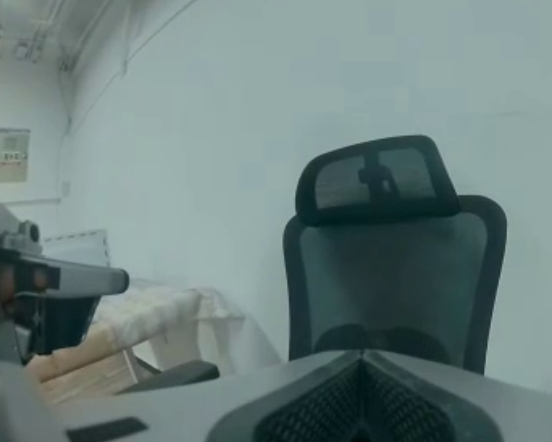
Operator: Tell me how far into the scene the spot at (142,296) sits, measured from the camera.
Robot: roughly 0.879m
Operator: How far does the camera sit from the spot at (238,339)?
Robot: roughly 0.957m
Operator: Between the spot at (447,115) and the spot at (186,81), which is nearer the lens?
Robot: the spot at (447,115)
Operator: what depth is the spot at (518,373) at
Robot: roughly 0.350m
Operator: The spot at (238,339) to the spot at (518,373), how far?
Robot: roughly 0.977m
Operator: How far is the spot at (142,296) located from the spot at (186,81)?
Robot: roughly 0.895m
